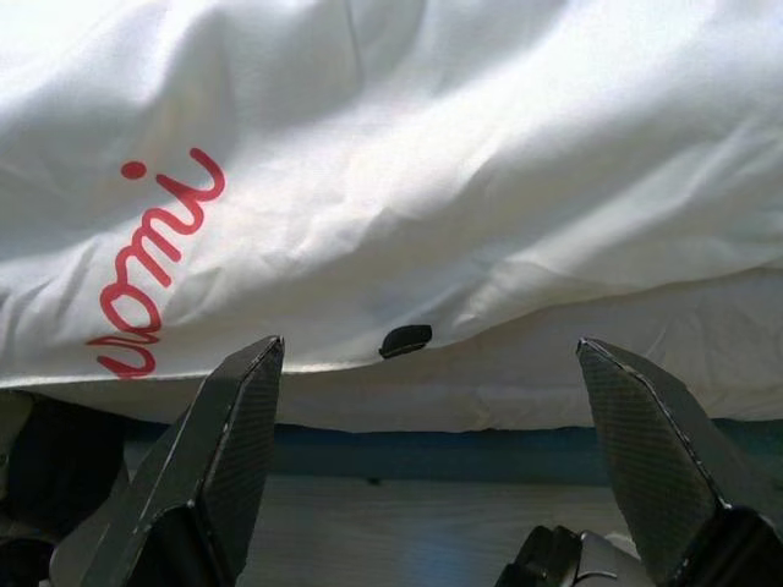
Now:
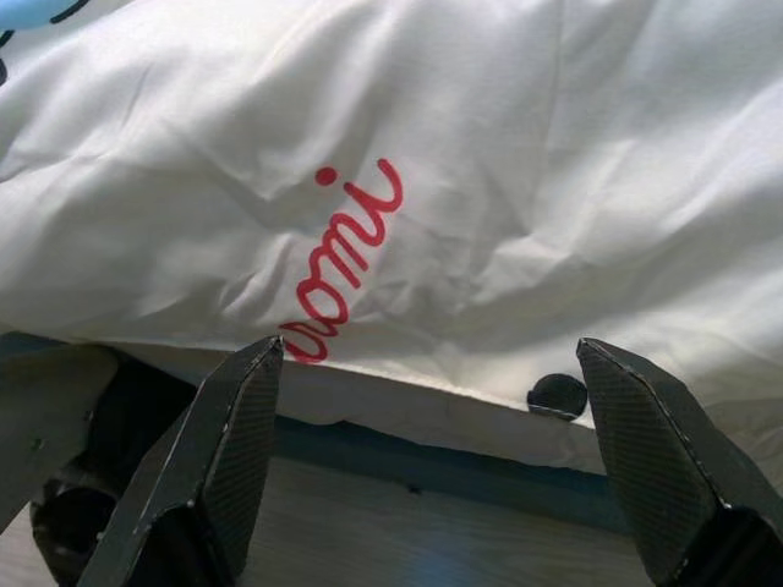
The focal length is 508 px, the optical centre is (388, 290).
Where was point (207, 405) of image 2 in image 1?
on the gripper
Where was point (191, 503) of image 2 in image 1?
on the gripper
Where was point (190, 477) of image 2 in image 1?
on the gripper
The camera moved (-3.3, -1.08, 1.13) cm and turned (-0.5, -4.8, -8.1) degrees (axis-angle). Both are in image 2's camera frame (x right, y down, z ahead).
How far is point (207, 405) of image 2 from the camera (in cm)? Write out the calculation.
Match in image 1: it moves with the camera, so can't triangulate
Depth by eye ≈ 8.2 cm
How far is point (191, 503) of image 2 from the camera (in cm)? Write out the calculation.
Match in image 1: it moves with the camera, so can't triangulate
Depth by eye ≈ 6.7 cm
